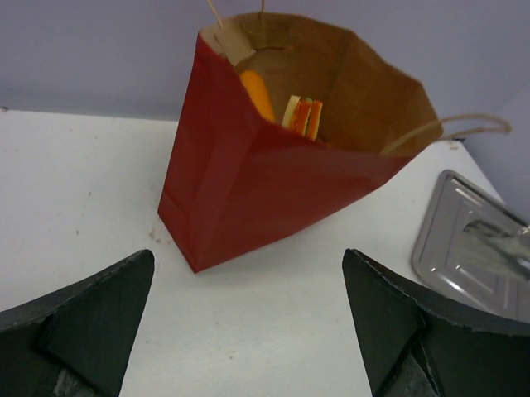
Does the end effector have to travel left to line up with the bag located at column 249, row 182?
Options: Yes | No
Yes
Approach-axis distance from fingertips to the bag located at column 249, row 182, please.
Options: 13.6 centimeters | 24.1 centimeters
13.6 centimeters
